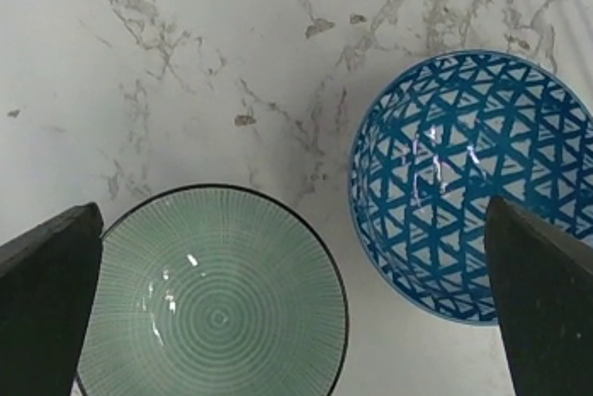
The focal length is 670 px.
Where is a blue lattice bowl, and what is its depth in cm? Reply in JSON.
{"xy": [476, 126], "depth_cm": 33.1}
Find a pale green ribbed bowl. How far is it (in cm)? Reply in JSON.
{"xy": [214, 350], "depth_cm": 30.6}
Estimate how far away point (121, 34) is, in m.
0.339
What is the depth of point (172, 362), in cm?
30.0
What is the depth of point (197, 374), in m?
0.301
